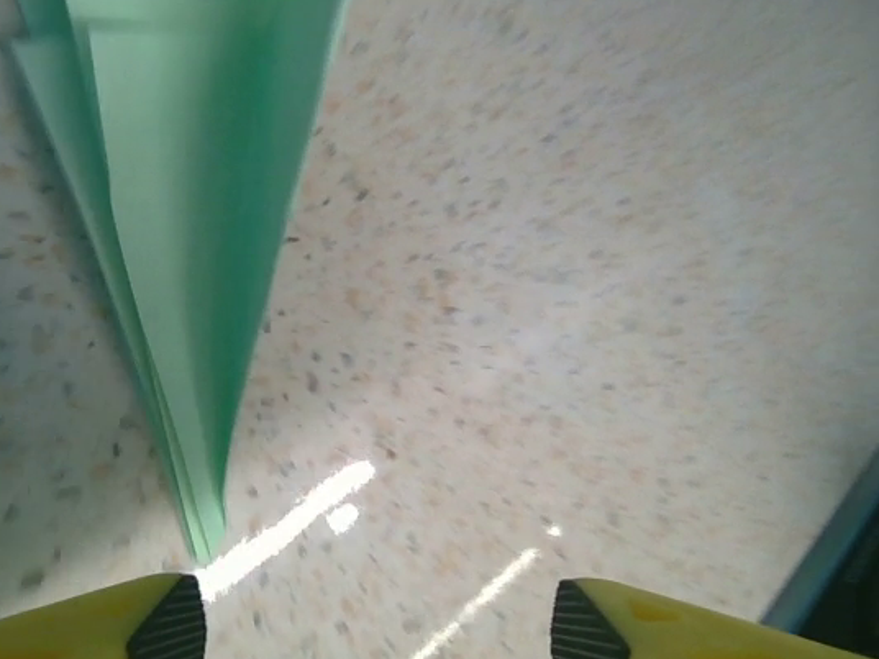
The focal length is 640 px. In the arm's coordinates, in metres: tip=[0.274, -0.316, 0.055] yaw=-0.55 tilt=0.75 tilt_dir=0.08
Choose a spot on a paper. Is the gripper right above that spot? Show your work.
Paper: pixel (174, 86)
Where the gripper would land: (245, 529)
Error right in the image: about -0.015 m
Error up in the image: about 0.084 m
Image right, in the arm's axes = (cos(yaw), sin(yaw)) = (cos(-0.55), sin(-0.55)) = (0.853, -0.523)
Image up, in the arm's axes = (-sin(yaw), cos(yaw)) = (0.523, 0.853)
Move = error right * image right + error up * image up = -0.015 * (0.853, -0.523) + 0.084 * (0.523, 0.853) = (0.031, 0.079) m
New position = tip + move = (0.274, -0.316) + (0.031, 0.079) = (0.305, -0.237) m
Length of the move = sqrt(0.031^2 + 0.079^2) = 0.085 m
Lined up (within 0.02 m)? 0.085 >= 0.02, so no
